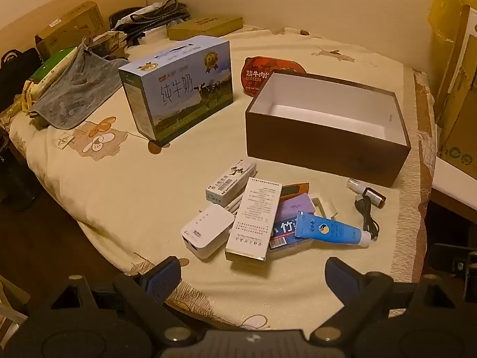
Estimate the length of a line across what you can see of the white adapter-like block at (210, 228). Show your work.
Actual size ~ 9.3 cm
Endpoints: (188, 248), (230, 212)
Size in the image = sqrt((230 - 188)**2 + (248 - 212)**2) = 55 px
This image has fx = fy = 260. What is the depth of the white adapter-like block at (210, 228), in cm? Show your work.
Distance = focal length * actual size / size in the image = 260 * 9.3 / 55 = 44.0 cm
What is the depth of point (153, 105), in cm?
52.6
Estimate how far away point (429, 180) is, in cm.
52.4
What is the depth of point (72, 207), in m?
0.52
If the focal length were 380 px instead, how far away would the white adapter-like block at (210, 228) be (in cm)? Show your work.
Distance = focal length * actual size / size in the image = 380 * 9.3 / 55 = 64.3 cm
